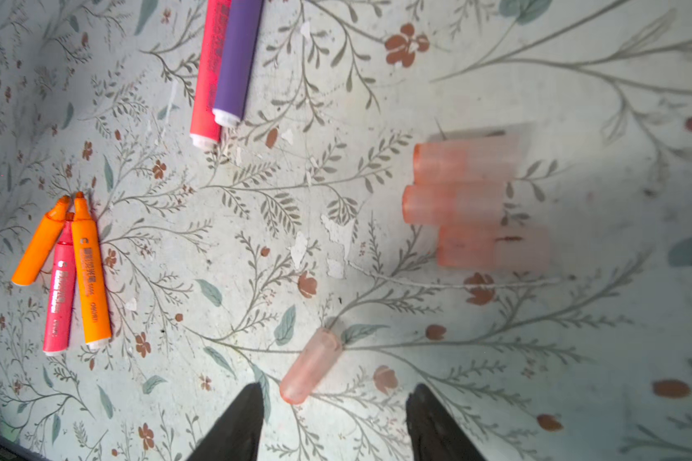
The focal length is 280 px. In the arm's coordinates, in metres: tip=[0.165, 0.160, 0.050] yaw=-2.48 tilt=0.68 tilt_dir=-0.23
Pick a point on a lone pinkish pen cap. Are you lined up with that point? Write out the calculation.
Lone pinkish pen cap: pixel (311, 370)
Where the gripper would land if lowered straight down: (372, 359)
Gap right in the picture ≈ -0.027 m
Gap up in the picture ≈ -0.006 m
Picture right, in the arm's axes = (cos(yaw), sin(yaw)) = (cos(-2.48), sin(-2.48)) = (-0.789, -0.614)
Picture up, in the arm's axes = (-sin(yaw), cos(yaw)) = (0.614, -0.789)
Move = gap right * picture right + gap up * picture up = -0.027 * (-0.789, -0.614) + (-0.006) * (0.614, -0.789) = (0.018, 0.021) m
New position = tip + move = (0.165, 0.160) + (0.018, 0.021) = (0.183, 0.181) m
Distance to move = sqrt(0.018^2 + 0.021^2) = 0.028 m
Lined up (within 0.02 m)? 0.028 >= 0.02, so no
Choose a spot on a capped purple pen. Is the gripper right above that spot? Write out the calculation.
Capped purple pen: pixel (238, 60)
Where the gripper would land if lowered straight down: (372, 359)
Gap right in the picture ≈ -0.071 m
Gap up in the picture ≈ 0.148 m
Picture right, in the arm's axes = (cos(yaw), sin(yaw)) = (cos(-2.48), sin(-2.48)) = (-0.789, -0.614)
Picture up, in the arm's axes = (-sin(yaw), cos(yaw)) = (0.614, -0.789)
Move = gap right * picture right + gap up * picture up = -0.071 * (-0.789, -0.614) + 0.148 * (0.614, -0.789) = (0.147, -0.073) m
New position = tip + move = (0.165, 0.160) + (0.147, -0.073) = (0.312, 0.087) m
Distance to move = sqrt(0.147^2 + (-0.073)^2) = 0.164 m
Lined up (within 0.02 m)? 0.164 >= 0.02, so no
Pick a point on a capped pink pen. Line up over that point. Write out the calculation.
Capped pink pen: pixel (207, 72)
Where the gripper would land if lowered straight down: (372, 359)
Gap right in the picture ≈ -0.092 m
Gap up in the picture ≈ 0.145 m
Picture right, in the arm's axes = (cos(yaw), sin(yaw)) = (cos(-2.48), sin(-2.48)) = (-0.789, -0.614)
Picture up, in the arm's axes = (-sin(yaw), cos(yaw)) = (0.614, -0.789)
Move = gap right * picture right + gap up * picture up = -0.092 * (-0.789, -0.614) + 0.145 * (0.614, -0.789) = (0.162, -0.058) m
New position = tip + move = (0.165, 0.160) + (0.162, -0.058) = (0.327, 0.102) m
Distance to move = sqrt(0.162^2 + (-0.058)^2) = 0.172 m
Lined up before moving (within 0.02 m)? 0.172 >= 0.02, so no
